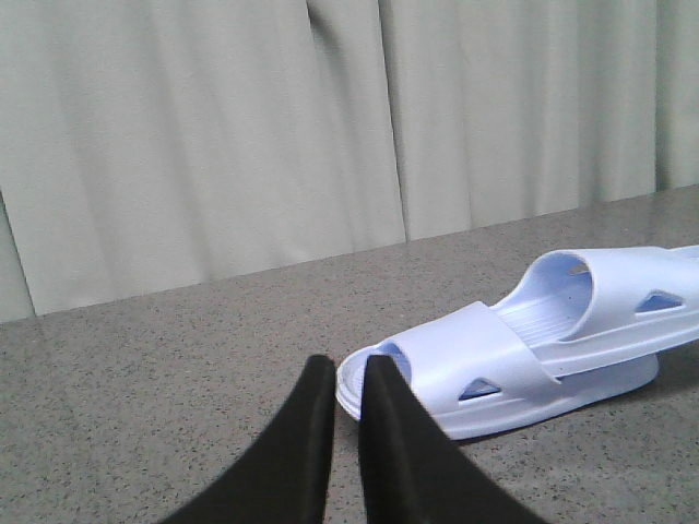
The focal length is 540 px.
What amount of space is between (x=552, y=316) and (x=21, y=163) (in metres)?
0.505

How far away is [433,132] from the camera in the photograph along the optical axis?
65.3 cm

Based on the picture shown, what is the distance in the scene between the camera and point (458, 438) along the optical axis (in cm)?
33.6

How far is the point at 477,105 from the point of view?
68.1 centimetres

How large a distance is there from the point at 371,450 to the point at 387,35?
583 mm

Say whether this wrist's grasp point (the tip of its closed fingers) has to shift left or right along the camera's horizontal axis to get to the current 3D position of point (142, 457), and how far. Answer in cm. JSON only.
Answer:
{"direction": "left", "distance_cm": 14.0}

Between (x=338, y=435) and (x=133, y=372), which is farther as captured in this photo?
(x=133, y=372)

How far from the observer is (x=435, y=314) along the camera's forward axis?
51.0 centimetres

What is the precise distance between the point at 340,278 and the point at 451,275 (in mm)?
123

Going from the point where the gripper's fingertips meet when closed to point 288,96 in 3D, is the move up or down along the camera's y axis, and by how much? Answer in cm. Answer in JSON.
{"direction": "up", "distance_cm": 19.2}

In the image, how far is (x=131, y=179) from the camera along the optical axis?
57.1 centimetres

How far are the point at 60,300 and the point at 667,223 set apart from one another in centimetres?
71.8

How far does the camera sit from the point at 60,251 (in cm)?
56.9

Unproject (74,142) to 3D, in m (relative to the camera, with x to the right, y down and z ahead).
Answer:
(-0.274, -0.097, 0.540)

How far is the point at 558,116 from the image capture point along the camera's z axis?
2.295ft

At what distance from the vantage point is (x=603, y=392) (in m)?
0.364

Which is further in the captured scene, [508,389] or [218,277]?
[218,277]

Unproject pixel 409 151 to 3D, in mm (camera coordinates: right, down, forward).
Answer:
(71, -108, 650)

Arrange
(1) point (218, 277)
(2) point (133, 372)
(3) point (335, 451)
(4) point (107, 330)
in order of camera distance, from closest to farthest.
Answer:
(3) point (335, 451) → (2) point (133, 372) → (4) point (107, 330) → (1) point (218, 277)

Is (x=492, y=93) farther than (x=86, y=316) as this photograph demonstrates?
Yes

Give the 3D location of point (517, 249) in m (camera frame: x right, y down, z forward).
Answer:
(0.198, 0.011, 0.639)

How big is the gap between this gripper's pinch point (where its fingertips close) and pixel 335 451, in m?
0.262

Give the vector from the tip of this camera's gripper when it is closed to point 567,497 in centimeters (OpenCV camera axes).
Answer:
(12.2, 11.1, 18.9)

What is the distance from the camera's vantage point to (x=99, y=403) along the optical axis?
42.9cm

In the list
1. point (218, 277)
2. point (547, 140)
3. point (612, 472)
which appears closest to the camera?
point (612, 472)

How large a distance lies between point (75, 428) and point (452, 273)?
0.383 metres

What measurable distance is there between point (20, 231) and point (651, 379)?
22.85 inches
